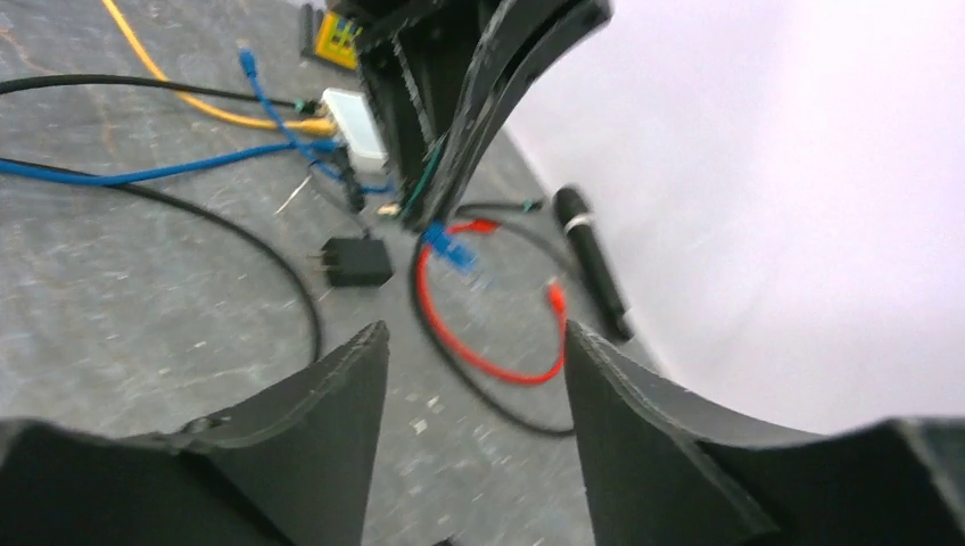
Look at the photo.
What's the minimum gripper opening that fits around the small power adapter seen at column 356, row 261?
(A) 2.8 centimetres (B) 5.5 centimetres
Answer: B
